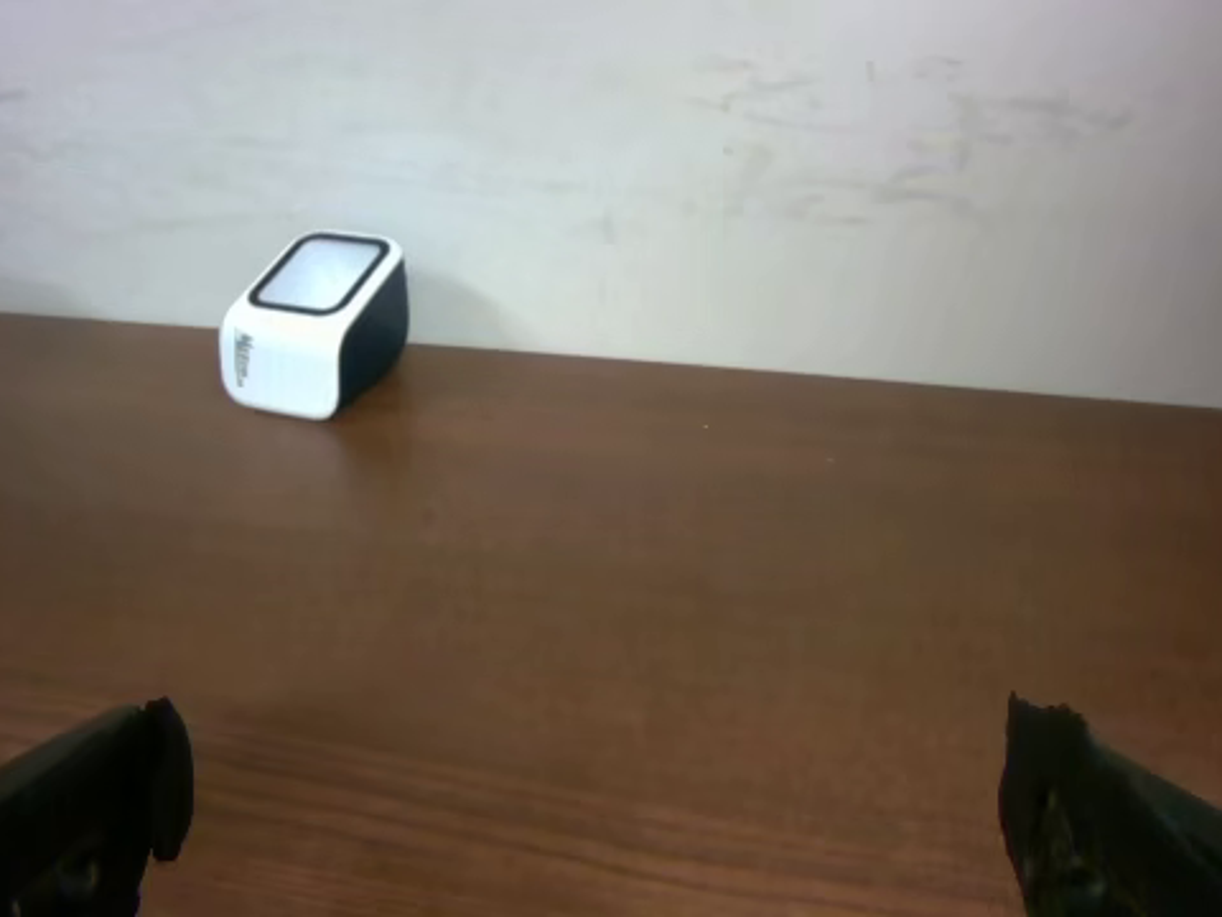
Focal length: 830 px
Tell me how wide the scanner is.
about 128 millimeters

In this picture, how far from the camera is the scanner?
about 518 millimeters

